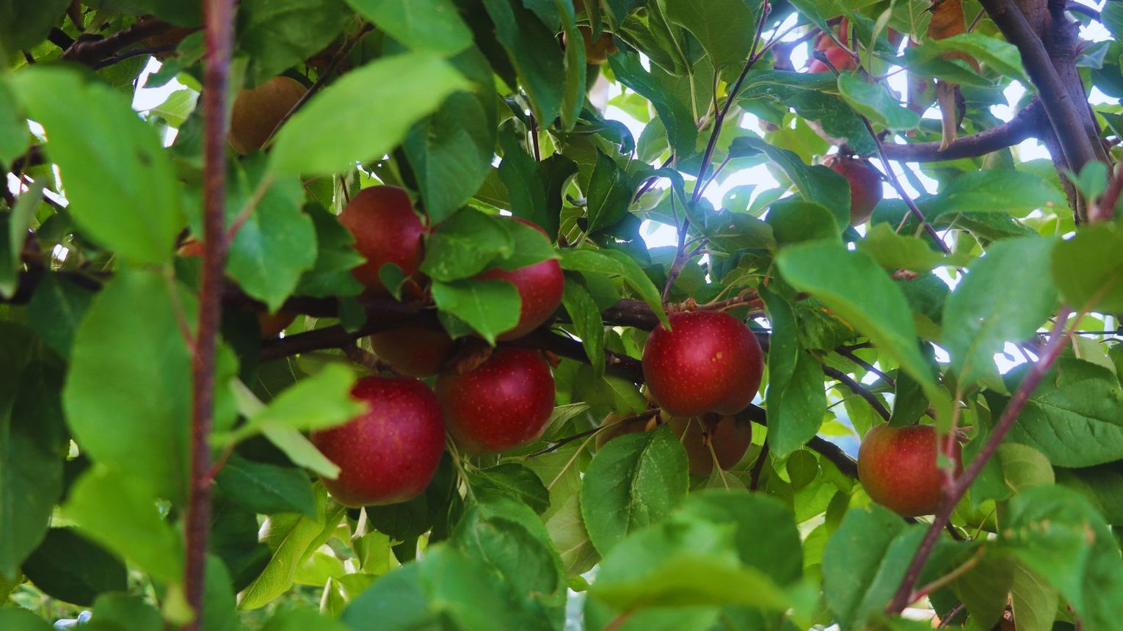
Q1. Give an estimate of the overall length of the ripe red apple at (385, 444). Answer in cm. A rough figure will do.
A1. around 8 centimeters

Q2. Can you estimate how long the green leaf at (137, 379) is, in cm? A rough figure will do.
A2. around 7 centimeters

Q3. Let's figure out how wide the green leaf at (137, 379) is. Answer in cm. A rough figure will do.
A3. around 4 centimeters

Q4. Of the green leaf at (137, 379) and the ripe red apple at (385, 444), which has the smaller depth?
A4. the green leaf

